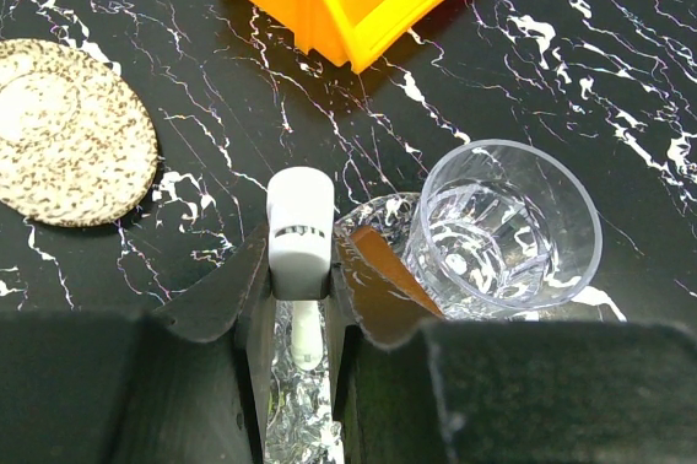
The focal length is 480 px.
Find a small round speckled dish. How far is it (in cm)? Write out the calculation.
Location: (54, 133)
Edge pixels: (9, 206), (96, 60)
Apparent size = √((96 - 9)² + (206 - 60)²) = 170 px
Physical size ≈ 12.1 cm
Distance = focal length · physical size / apparent size = 480 · 12.1 / 170 = 34.2 cm
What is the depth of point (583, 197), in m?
0.224
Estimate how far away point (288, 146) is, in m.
0.342
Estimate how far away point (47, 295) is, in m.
0.293
